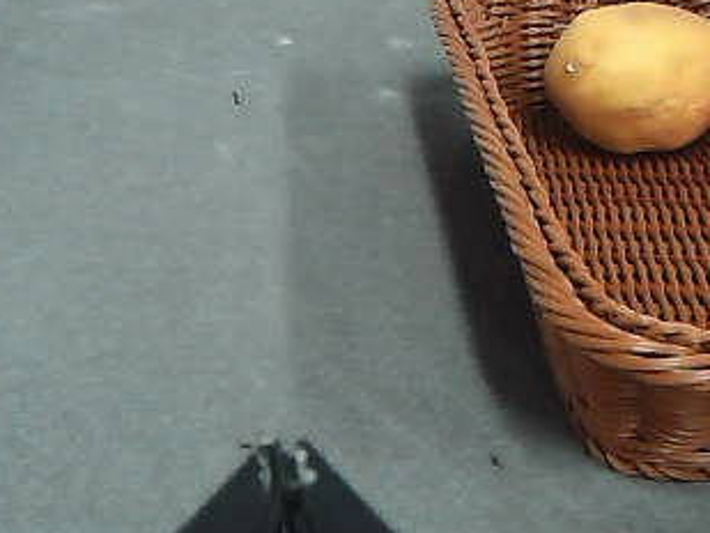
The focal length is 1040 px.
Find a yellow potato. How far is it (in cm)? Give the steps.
Pixel: (639, 74)
Edges: (643, 3), (643, 150)
Apparent size = 150 - 3 = 147 px
Actual size ≈ 6.1 cm
Distance from the camera = focal length · actual size / apparent size = 1040 · 6.1 / 147 = 43.2 cm
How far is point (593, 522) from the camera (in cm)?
28.5
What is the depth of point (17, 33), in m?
0.547
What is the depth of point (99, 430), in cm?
30.2
